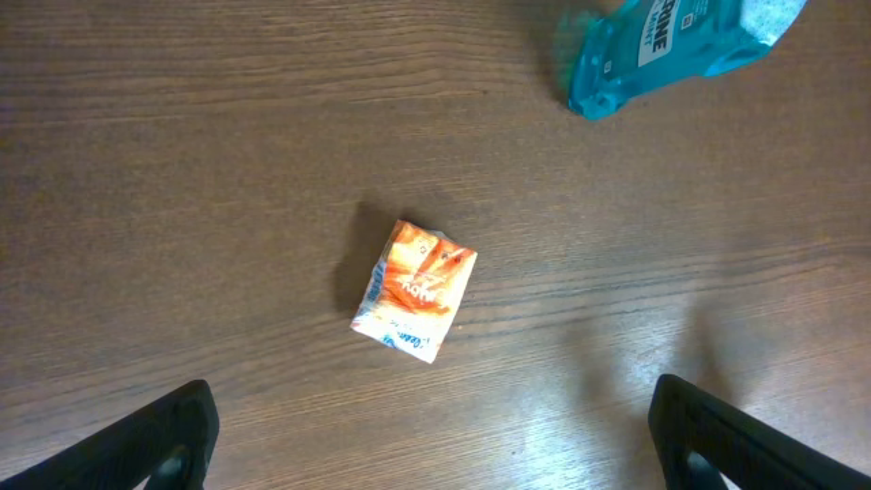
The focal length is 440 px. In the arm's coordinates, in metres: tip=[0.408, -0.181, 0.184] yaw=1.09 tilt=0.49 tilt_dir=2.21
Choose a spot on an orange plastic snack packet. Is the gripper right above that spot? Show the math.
Orange plastic snack packet: pixel (422, 271)
Spot straight below the gripper: (370, 296)
Offset right in the image ~ 0.028 m
Offset up in the image ~ 0.016 m
Image right, in the arm's axes = (cos(yaw), sin(yaw)) = (cos(1.09), sin(1.09)) = (0.462, 0.887)
Image up, in the arm's axes = (-sin(yaw), cos(yaw)) = (-0.887, 0.462)
Move = offset right * image right + offset up * image up = 0.028 * (0.462, 0.887) + 0.016 * (-0.887, 0.462) = (-0.001, 0.032) m
Goal = tip + move = (0.408, -0.181) + (-0.001, 0.032) = (0.407, -0.149) m
Distance to move = sqrt((-0.001)**2 + 0.032**2) = 0.032 m
Lined up (within 0.02 m)? 0.032 >= 0.02, so no
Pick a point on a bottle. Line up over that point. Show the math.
Bottle: pixel (667, 41)
Spot straight below the gripper: (370, 296)
Offset right in the image ~ 0.142 m
Offset up in the image ~ 0.136 m
Image right, in the arm's axes = (cos(yaw), sin(yaw)) = (cos(1.09), sin(1.09)) = (0.462, 0.887)
Image up, in the arm's axes = (-sin(yaw), cos(yaw)) = (-0.887, 0.462)
Move = offset right * image right + offset up * image up = 0.142 * (0.462, 0.887) + 0.136 * (-0.887, 0.462) = (-0.055, 0.189) m
Goal = tip + move = (0.408, -0.181) + (-0.055, 0.189) = (0.353, 0.008) m
Distance to move = sqrt((-0.055)**2 + 0.189**2) = 0.197 m
Already lined up (within 0.02 m)? 0.197 >= 0.02, so no
